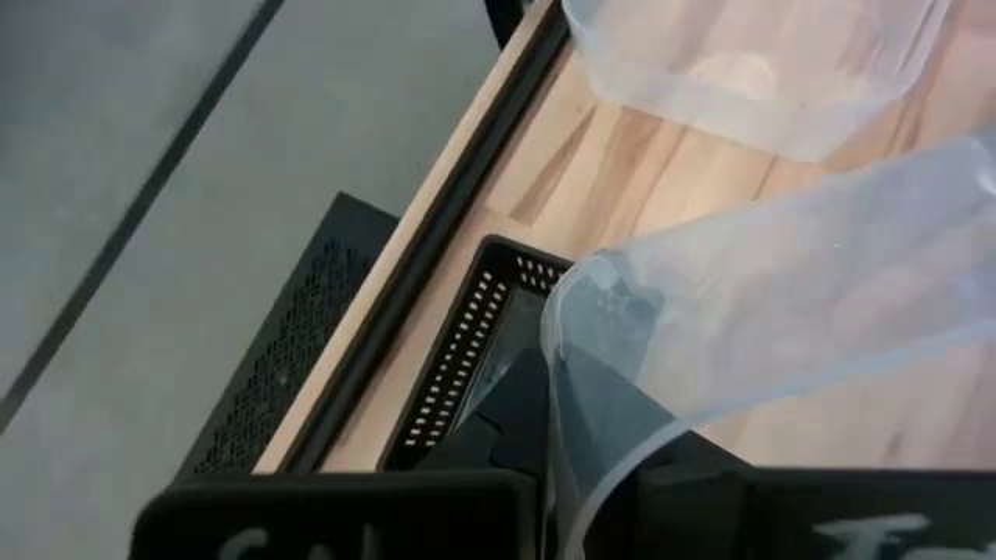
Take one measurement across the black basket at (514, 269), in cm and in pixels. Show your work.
Physical span ≈ 14.3 cm
Edge pixels: (381, 456), (529, 248)
Span in pixels = √((529 − 381)² + (456 − 248)²) = 255 px
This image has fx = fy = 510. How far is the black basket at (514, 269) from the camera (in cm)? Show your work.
Distance = focal length × physical span / span in pixels = 510 × 14.3 / 255 = 28.6 cm
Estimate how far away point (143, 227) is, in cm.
156.4
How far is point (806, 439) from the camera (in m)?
0.289
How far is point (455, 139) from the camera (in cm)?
37.5
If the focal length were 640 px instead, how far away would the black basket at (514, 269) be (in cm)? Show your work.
Distance = focal length × physical span / span in pixels = 640 × 14.3 / 255 = 35.9 cm
